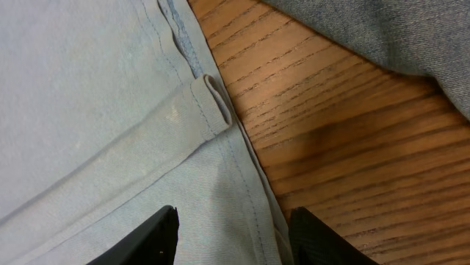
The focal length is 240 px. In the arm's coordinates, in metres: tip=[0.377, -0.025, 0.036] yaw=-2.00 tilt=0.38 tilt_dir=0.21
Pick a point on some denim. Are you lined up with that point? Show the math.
Denim: at (408, 34)
Where the gripper would land: (250, 184)
Error right in the image: about 0.066 m
Error up in the image: about 0.074 m
Image right, in the arm's axes = (cos(yaw), sin(yaw)) = (cos(-2.00), sin(-2.00)) = (-0.416, -0.909)
Image up, in the arm's axes = (-sin(yaw), cos(yaw)) = (0.909, -0.416)
Move = error right * image right + error up * image up = 0.066 * (-0.416, -0.909) + 0.074 * (0.909, -0.416) = (0.040, -0.091) m
New position = tip + move = (0.377, -0.025) + (0.040, -0.091) = (0.417, -0.116) m
Length of the move = sqrt(0.040^2 + (-0.091)^2) = 0.099 m
Lined up (within 0.02 m)? 0.099 >= 0.02, so no
